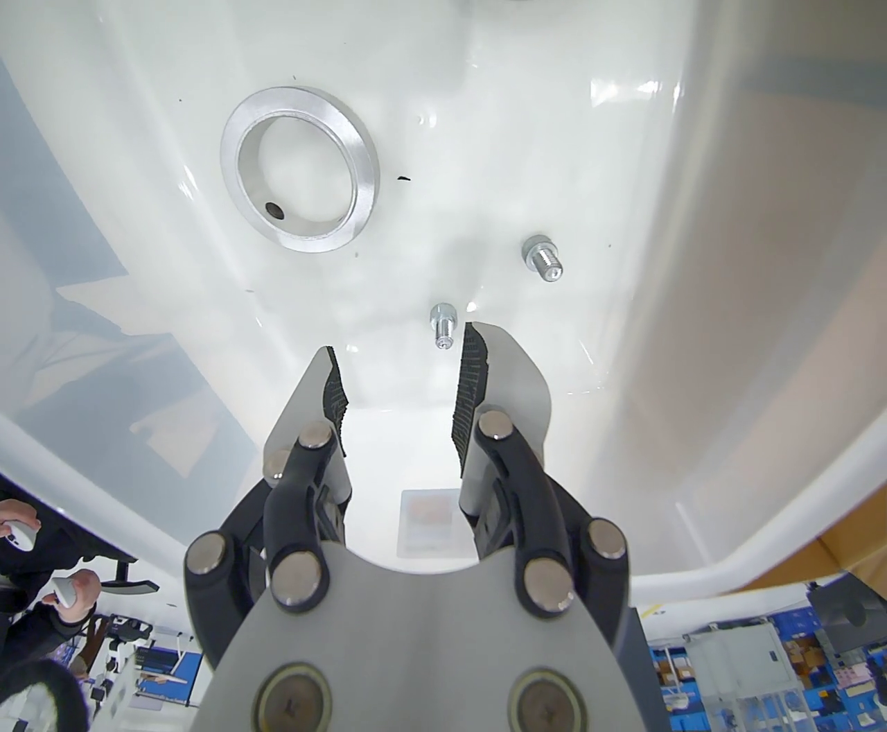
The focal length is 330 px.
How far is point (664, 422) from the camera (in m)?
0.141
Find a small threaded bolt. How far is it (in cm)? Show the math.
Pixel: (445, 321)
Opposite edges: (443, 303), (443, 349)
Span in pixels = 349 - 303 = 46 px
Physical span ≈ 2.1 cm
Depth = focal length * physical span / span in pixels = 330 * 2.1 / 46 = 15.1 cm
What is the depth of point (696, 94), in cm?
9.3
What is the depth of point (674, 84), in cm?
9.3
